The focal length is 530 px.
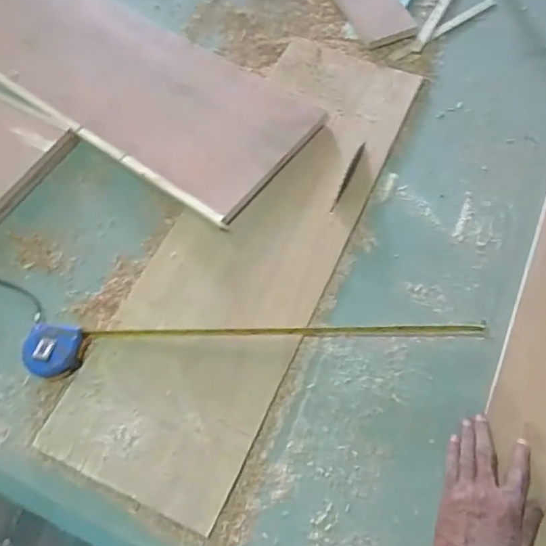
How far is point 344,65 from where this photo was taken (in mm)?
903

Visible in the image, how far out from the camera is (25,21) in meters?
1.00

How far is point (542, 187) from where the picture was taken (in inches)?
30.19

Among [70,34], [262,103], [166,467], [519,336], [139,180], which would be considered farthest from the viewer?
[70,34]

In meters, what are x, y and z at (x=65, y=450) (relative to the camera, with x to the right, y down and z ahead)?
(-0.238, 0.204, 0.610)

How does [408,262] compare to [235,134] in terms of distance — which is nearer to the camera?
[408,262]

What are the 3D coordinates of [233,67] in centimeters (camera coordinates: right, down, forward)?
(-6.6, -34.4, 90.4)

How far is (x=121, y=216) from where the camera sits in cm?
76.0

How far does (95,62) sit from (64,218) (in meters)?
0.33

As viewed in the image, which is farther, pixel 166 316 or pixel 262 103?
pixel 262 103

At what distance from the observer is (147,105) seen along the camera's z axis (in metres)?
0.87

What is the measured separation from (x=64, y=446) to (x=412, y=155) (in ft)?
2.03

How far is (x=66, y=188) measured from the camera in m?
0.78

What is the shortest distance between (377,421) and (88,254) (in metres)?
0.44

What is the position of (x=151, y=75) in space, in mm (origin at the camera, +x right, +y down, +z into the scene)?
(-203, -332, 907)

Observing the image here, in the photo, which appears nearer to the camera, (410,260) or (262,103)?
(410,260)

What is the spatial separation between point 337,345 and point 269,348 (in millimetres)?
84

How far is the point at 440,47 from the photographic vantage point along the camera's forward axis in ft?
3.02

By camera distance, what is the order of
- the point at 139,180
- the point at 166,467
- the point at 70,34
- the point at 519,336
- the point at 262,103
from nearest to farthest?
the point at 166,467, the point at 519,336, the point at 139,180, the point at 262,103, the point at 70,34

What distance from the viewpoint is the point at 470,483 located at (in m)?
0.54

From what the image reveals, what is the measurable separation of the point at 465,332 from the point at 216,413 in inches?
12.48

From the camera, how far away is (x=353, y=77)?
888mm

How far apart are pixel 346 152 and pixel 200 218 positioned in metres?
0.24
